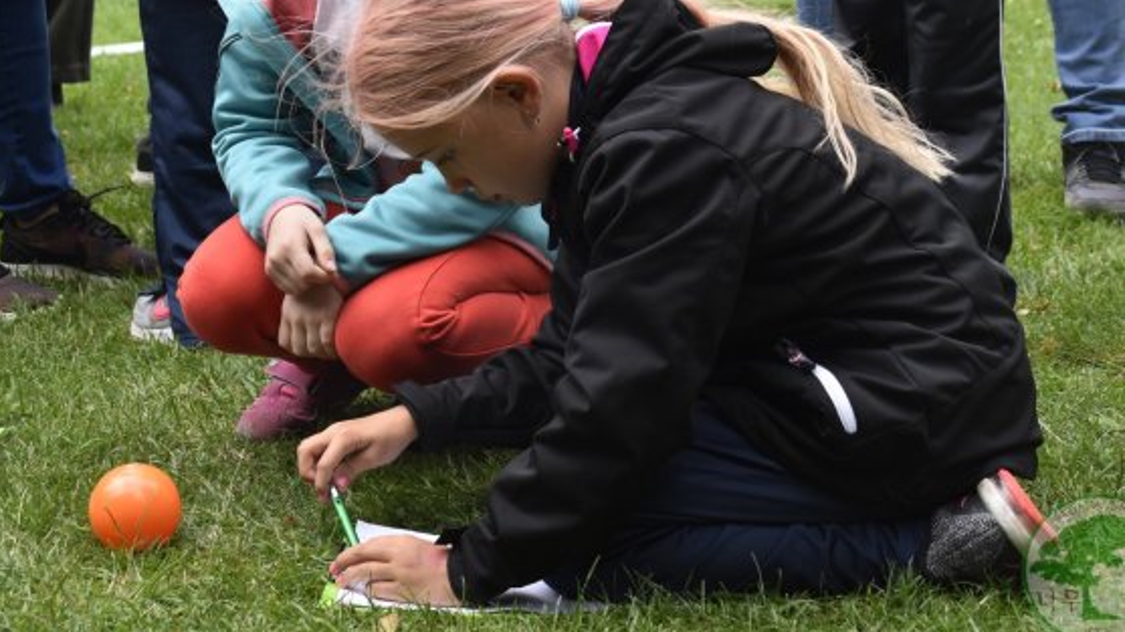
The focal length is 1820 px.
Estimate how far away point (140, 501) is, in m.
2.439
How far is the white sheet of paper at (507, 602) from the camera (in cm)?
225.6
